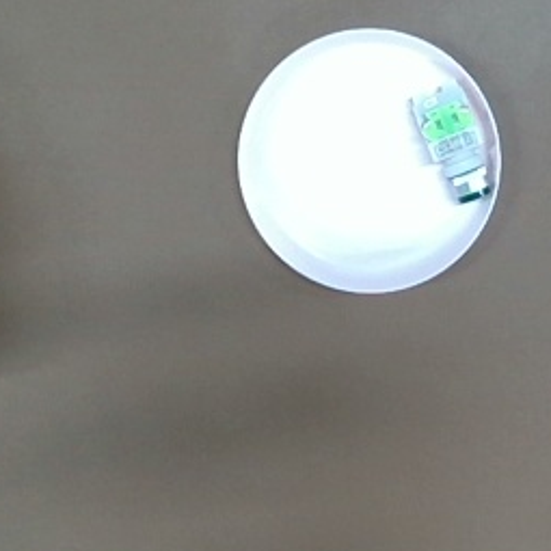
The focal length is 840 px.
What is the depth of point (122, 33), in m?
0.59
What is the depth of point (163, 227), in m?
0.61
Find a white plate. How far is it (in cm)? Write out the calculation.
Location: (344, 191)
Opposite edges: (238, 162), (500, 162)
Size in pixels = 500 - 238 = 262 px
Physical size ~ 18.4 cm
Depth = focal length * physical size / size in pixels = 840 * 18.4 / 262 = 59.0 cm
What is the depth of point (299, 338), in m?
0.63
